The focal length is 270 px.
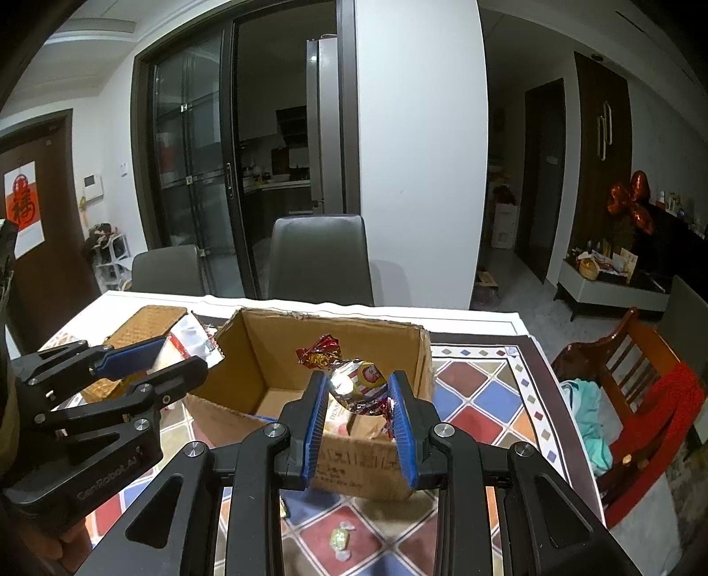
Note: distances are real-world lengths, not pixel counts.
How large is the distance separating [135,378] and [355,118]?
1.237 meters

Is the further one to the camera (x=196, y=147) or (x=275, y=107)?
(x=275, y=107)

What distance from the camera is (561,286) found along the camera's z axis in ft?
6.367

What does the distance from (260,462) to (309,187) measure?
3.420 meters

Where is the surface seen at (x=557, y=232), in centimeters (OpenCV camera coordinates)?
(186.3, -67.5, 198.5)

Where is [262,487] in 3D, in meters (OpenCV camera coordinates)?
(-0.024, 0.046, 0.055)

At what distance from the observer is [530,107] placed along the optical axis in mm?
2027

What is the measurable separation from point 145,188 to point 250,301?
1603 mm

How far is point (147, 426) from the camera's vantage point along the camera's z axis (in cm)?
7.5

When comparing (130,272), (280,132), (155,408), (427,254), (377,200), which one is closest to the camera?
(155,408)

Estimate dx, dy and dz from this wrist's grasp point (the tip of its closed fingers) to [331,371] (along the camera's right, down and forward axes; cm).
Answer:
(-1.3, -0.6, -0.9)

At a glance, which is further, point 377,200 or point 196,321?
point 377,200

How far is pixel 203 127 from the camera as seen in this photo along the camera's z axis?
3.913 feet

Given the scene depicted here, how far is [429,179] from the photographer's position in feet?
3.698

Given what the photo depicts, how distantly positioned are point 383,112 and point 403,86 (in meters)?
0.165

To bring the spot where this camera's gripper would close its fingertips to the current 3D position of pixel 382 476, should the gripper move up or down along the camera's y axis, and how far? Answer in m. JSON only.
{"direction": "down", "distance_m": 0.110}

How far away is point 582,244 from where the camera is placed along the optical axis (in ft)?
5.675

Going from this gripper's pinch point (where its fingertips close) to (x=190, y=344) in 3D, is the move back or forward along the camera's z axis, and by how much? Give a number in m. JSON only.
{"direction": "forward", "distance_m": 0.019}

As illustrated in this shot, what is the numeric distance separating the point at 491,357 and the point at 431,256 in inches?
37.10

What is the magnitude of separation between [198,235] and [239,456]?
1.872 metres

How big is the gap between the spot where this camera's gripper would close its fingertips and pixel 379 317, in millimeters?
458

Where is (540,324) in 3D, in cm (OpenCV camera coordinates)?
(138.0, 14.6, 173.9)

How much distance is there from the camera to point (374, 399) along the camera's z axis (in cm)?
11.4

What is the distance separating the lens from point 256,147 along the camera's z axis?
3142mm

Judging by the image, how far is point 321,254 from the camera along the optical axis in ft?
3.337

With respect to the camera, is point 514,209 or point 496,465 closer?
point 496,465

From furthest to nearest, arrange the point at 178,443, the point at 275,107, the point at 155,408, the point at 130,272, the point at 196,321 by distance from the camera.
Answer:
1. the point at 275,107
2. the point at 130,272
3. the point at 178,443
4. the point at 196,321
5. the point at 155,408
